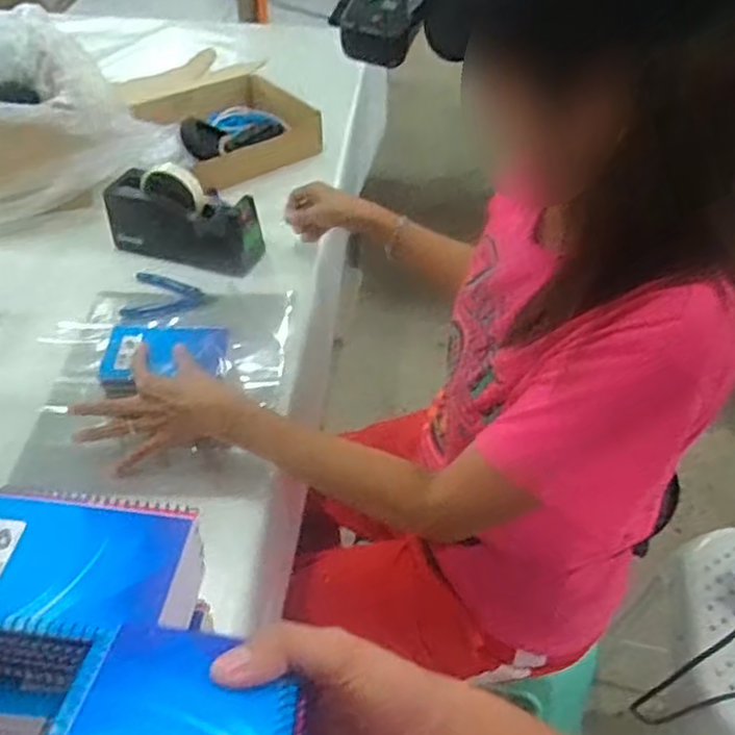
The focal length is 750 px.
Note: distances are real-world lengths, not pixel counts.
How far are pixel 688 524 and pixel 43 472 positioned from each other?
156.9 cm

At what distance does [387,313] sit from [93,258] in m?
0.989

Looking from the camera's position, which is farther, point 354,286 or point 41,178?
point 354,286

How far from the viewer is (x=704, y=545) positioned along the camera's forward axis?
1.080 meters

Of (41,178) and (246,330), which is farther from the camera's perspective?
(41,178)

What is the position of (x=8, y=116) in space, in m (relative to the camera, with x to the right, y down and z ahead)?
(-0.482, -0.338, 1.012)

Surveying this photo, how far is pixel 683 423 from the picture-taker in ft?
1.780

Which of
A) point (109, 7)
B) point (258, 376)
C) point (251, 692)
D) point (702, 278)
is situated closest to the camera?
point (251, 692)

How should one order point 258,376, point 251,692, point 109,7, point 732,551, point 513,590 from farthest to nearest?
point 109,7 → point 732,551 → point 258,376 → point 513,590 → point 251,692

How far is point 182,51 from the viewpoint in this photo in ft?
6.015

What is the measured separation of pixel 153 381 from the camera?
2.515ft

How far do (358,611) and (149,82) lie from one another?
4.053 feet

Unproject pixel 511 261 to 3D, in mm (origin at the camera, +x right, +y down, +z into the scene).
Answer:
(132, -97, 690)

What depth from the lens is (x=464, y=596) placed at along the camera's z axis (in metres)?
0.807

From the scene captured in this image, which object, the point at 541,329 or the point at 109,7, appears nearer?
the point at 541,329

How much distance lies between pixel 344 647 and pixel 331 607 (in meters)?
0.599

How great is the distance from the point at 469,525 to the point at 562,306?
0.732ft

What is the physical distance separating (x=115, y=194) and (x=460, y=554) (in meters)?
0.664

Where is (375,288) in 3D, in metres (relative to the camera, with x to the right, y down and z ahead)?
(0.020, -0.203, 1.947)

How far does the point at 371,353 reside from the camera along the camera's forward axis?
2070 mm

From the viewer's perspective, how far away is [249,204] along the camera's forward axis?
1.008m

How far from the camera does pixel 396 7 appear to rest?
52.0 cm

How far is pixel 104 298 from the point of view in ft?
3.286
